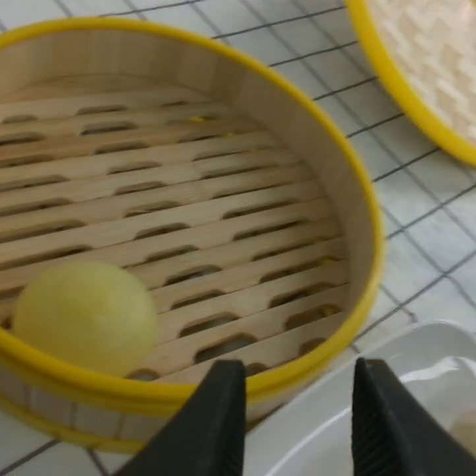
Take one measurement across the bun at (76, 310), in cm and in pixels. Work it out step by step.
Physical size ≈ 5.5 cm
Edge pixels: (20, 294), (156, 333)
Size in the image = sqrt((156 - 20)^2 + (333 - 294)^2) = 141 px
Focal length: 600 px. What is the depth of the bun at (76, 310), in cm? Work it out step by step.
Depth = focal length * physical size / size in the image = 600 * 5.5 / 141 = 23.4 cm
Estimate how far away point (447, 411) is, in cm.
31.0
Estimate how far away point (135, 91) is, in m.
0.326
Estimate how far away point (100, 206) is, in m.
0.277
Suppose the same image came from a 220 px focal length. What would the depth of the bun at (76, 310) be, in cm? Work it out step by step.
Depth = focal length * physical size / size in the image = 220 * 5.5 / 141 = 8.6 cm
